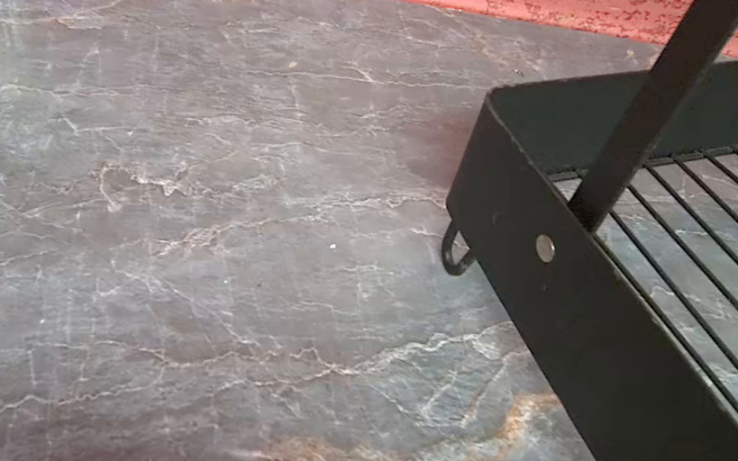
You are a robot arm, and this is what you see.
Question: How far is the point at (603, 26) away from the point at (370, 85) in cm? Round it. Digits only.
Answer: 21

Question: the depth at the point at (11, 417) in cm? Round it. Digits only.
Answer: 19

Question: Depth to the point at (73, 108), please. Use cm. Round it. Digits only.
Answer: 28

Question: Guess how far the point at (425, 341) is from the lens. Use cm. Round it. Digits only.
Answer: 24

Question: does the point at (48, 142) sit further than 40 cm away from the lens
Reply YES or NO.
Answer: NO

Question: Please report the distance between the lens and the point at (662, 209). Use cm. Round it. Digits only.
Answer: 32

